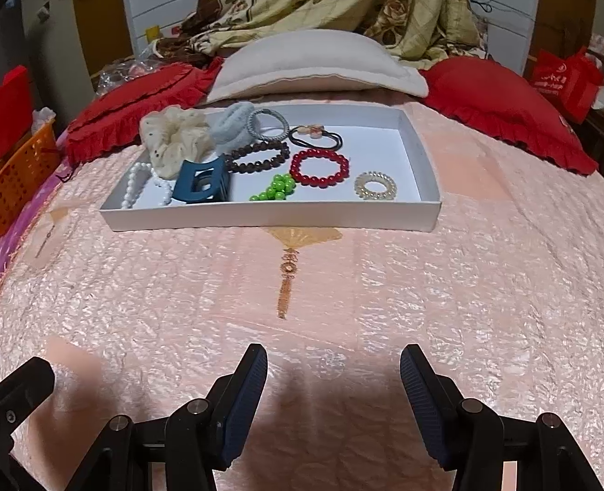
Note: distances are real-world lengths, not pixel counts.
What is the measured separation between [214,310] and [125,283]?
3.96 inches

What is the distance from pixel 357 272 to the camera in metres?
0.207

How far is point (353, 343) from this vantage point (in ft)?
0.561

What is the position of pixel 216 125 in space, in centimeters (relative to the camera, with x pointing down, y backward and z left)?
(-14.8, -31.5, 10.5)

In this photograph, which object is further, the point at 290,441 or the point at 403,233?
the point at 403,233

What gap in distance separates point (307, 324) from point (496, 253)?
17.5cm

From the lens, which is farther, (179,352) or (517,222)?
(517,222)

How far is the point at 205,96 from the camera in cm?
44.1

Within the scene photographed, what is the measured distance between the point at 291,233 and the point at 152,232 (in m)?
0.145

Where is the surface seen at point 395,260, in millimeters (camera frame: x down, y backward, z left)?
(11, -212, -73)

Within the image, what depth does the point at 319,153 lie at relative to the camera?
30.8 cm

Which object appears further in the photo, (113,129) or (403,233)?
(113,129)

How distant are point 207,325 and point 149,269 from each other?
0.288 feet

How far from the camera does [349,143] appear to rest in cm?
33.2

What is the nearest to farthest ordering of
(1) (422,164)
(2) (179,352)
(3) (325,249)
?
(2) (179,352) → (3) (325,249) → (1) (422,164)

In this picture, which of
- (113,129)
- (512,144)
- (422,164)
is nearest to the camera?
(422,164)

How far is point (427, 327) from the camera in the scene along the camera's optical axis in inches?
6.77

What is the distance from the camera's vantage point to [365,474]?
115 millimetres

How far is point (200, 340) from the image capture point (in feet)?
0.591

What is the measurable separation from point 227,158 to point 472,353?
31.1 centimetres

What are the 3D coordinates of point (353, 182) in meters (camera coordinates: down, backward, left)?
(-0.064, -0.278, -0.050)

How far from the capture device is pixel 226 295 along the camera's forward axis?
204 millimetres
